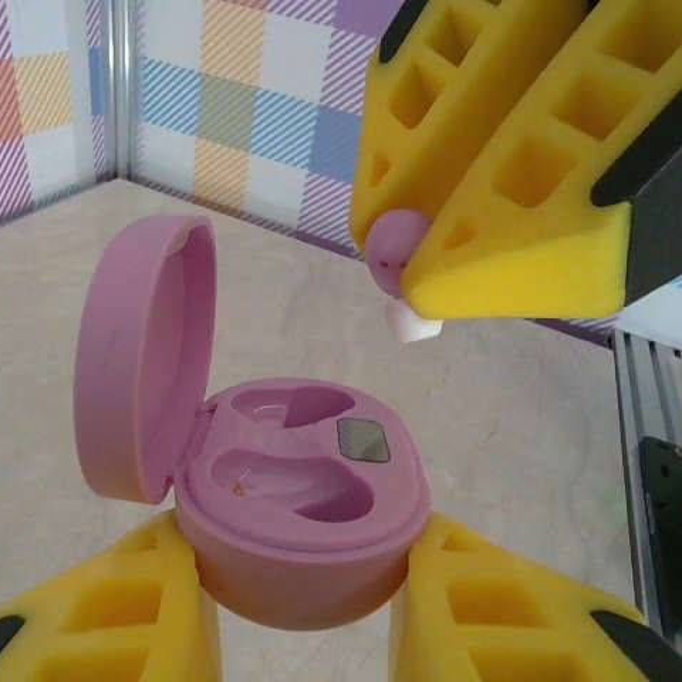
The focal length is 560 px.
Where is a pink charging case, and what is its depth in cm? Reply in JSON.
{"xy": [303, 498], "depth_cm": 8.5}
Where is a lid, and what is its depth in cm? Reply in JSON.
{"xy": [130, 411], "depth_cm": 6.3}
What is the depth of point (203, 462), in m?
0.08
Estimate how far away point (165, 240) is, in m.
0.07
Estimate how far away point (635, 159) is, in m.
0.08
